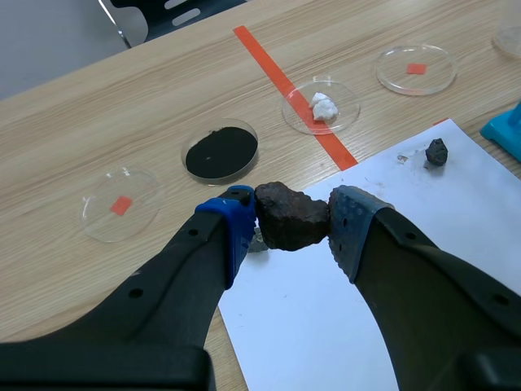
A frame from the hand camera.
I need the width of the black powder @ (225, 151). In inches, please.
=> 3.2 inches.
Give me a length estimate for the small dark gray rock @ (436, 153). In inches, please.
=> 1.0 inches.
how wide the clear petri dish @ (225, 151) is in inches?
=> 3.6 inches.
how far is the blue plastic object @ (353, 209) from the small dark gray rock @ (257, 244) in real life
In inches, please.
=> 6.7 inches.
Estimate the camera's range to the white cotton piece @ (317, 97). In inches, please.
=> 14.8 inches.
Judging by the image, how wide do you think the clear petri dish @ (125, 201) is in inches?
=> 3.6 inches.
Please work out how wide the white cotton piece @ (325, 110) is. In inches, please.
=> 1.1 inches.
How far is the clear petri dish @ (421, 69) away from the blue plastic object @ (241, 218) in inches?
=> 14.7 inches.
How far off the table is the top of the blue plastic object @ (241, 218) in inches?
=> 6.8 inches.
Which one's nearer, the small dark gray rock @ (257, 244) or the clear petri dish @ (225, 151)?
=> The small dark gray rock.
